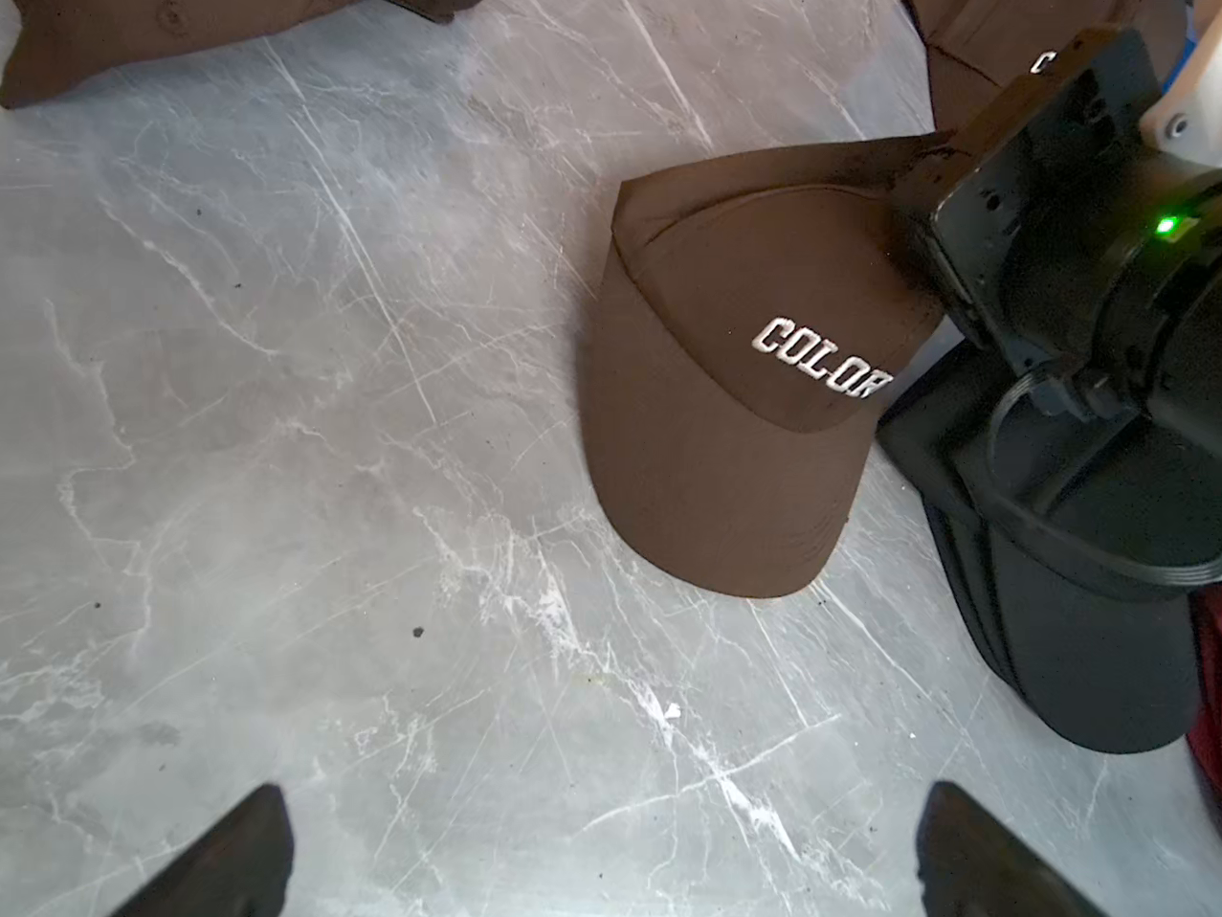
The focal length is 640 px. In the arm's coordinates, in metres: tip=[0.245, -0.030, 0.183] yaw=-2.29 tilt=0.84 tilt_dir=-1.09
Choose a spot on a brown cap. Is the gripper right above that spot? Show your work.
Brown cap: pixel (762, 311)
Spot straight below the gripper: (444, 727)
Error right in the picture ≈ 0.105 m
Error up in the picture ≈ 0.150 m
Picture right, in the arm's axes = (cos(yaw), sin(yaw)) = (cos(-2.29), sin(-2.29)) = (-0.659, -0.752)
Picture up, in the arm's axes = (-sin(yaw), cos(yaw)) = (0.752, -0.659)
Move = error right × picture right + error up × picture up = 0.105 × (-0.659, -0.752) + 0.150 × (0.752, -0.659) = (0.044, -0.178) m
Goal = tip + move = (0.245, -0.030) + (0.044, -0.178) = (0.289, -0.208) m
Distance to move = √(0.044² + (-0.178)²) = 0.183 m
Lined up (within 0.02 m)? 0.183 ≥ 0.02, so no
